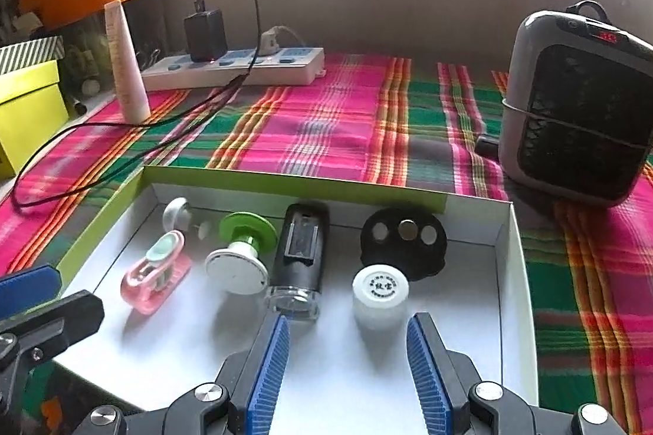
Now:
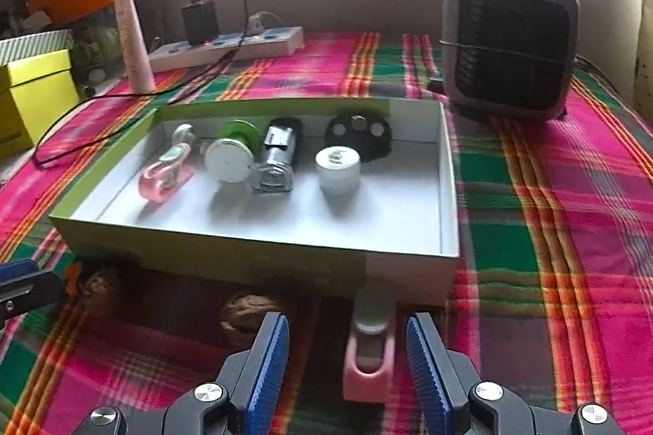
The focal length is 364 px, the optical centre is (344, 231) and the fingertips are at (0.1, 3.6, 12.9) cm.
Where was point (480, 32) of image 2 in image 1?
[556, 100]
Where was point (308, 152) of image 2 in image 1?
[338, 252]
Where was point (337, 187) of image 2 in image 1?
[377, 322]
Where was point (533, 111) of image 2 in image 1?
[602, 200]
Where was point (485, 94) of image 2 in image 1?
[551, 176]
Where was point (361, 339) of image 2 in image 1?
out of view
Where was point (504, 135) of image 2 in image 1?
[568, 233]
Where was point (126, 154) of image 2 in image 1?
[108, 231]
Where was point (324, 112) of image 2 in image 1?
[360, 200]
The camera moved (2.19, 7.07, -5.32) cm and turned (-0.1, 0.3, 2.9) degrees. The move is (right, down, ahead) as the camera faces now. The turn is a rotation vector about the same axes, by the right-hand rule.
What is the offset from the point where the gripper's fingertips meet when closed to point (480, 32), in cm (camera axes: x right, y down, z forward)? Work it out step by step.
In image 1: (556, 100)
Lens distortion: too large to triangulate
Depth ≈ 24.7 cm
Right of the camera ≈ 11.0 cm
Down from the camera ≈ -16.1 cm
From the fingertips = (right, down, depth) - fingertips = (11.0, -16.1, 24.7) - (0.1, 3.6, 12.9) = (10.9, -19.7, 11.8) cm
Between the fingers? no
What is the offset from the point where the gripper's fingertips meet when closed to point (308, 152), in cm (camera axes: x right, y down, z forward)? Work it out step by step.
In image 1: (338, 252)
Lens distortion: small
Without the rotation = (338, 252) rotated by (0.1, -0.3, -2.9) degrees = (337, 252)
Shift in y = 252 - 152 = 100 px
Pixels from centre = 252 - 231 = 21 px
Depth = (focal length * move down - pixels from centre * move ahead) / shift = (364 * 7.07 - 21 * (-5.32)) / 100 = (2573.48 - (-111.72)) / 100 = 2685.2 / 100 = 26.9 cm
Right of the camera ≈ -2.7 cm
Down from the camera ≈ -6.0 cm
From the fingertips = (right, down, depth) - fingertips = (-2.7, -6.0, 26.9) - (0.1, 3.6, 12.9) = (-2.8, -9.6, 14.0) cm
Between the fingers? no
